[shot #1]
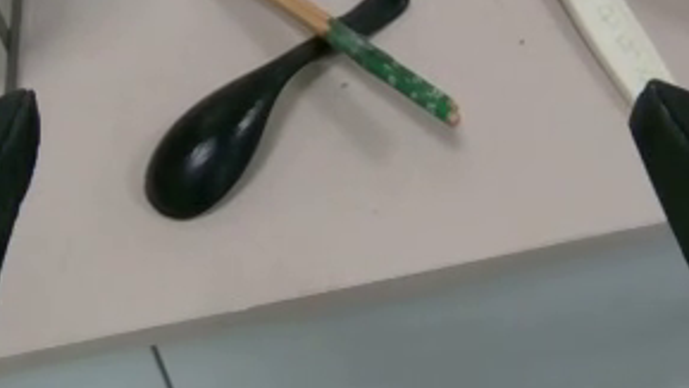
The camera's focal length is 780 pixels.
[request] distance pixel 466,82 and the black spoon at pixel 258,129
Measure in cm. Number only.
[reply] 10.3
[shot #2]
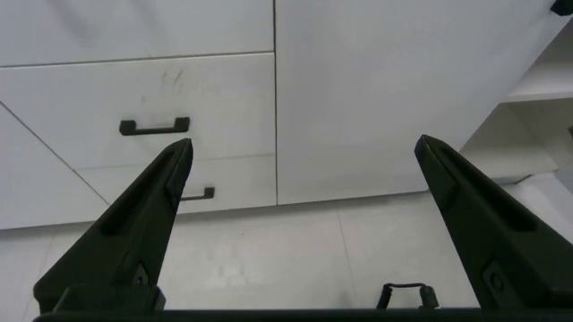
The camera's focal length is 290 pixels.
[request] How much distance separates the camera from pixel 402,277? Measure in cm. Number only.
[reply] 71.2
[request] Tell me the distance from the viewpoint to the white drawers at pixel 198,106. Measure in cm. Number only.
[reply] 43.0
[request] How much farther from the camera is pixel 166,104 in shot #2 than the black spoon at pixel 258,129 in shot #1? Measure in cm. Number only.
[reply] 11.3
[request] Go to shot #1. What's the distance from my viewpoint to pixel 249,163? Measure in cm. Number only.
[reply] 30.8
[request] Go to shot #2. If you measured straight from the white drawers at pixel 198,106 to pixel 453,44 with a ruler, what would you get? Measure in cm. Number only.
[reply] 36.5
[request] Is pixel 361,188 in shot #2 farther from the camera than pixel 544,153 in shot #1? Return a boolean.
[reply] true
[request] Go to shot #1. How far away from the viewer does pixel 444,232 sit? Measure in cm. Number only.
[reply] 30.9
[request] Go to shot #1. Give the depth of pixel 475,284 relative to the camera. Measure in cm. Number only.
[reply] 30.9
